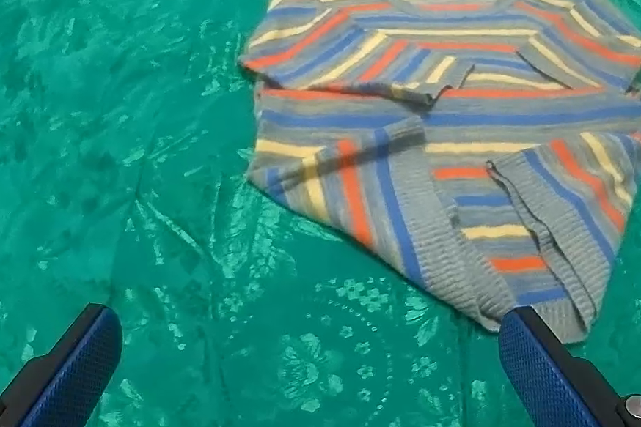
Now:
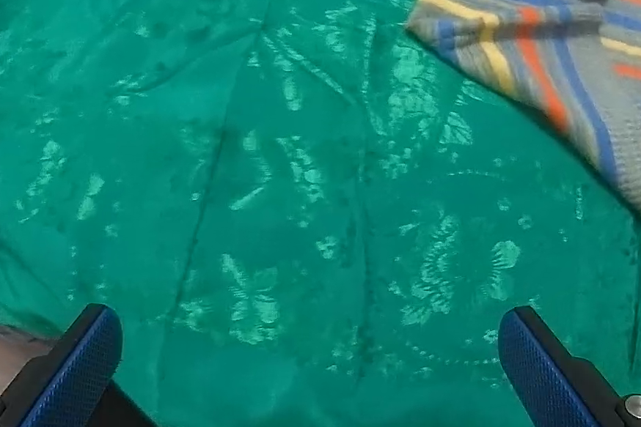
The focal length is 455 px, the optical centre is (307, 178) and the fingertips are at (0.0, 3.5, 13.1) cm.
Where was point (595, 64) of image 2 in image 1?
[414, 177]
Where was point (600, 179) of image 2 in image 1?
[412, 284]
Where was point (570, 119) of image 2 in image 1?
[375, 240]
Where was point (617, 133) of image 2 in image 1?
[422, 242]
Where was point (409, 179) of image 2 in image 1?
[248, 311]
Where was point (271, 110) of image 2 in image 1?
[145, 267]
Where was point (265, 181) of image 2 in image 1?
[145, 322]
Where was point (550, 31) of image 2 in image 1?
[371, 155]
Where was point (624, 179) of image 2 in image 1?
[430, 282]
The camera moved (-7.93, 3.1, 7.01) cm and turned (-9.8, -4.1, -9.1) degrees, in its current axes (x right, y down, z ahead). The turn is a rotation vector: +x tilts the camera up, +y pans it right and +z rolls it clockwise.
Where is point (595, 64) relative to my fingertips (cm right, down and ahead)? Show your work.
Match in image 1: (414, 177)
Lens distortion: too large to triangulate
Depth by eye ~ 24.0 cm
Right of the camera ~ 18.3 cm
Down from the camera ~ -7.2 cm
Offset = (right, down, depth) - fingertips = (18.3, -7.2, 24.0) - (0.0, 3.5, 13.1) = (18.3, -10.7, 10.9) cm
Between the fingers? no
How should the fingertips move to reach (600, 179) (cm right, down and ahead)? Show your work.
Match in image 1: (412, 284)
Lens distortion: too large to triangulate
Depth by eye ~ 21.3 cm
Right of the camera ~ 16.2 cm
Down from the camera ~ 0.0 cm
Offset = (right, down, depth) - fingertips = (16.2, 0.0, 21.3) - (0.0, 3.5, 13.1) = (16.2, -3.5, 8.2) cm
Between the fingers? no
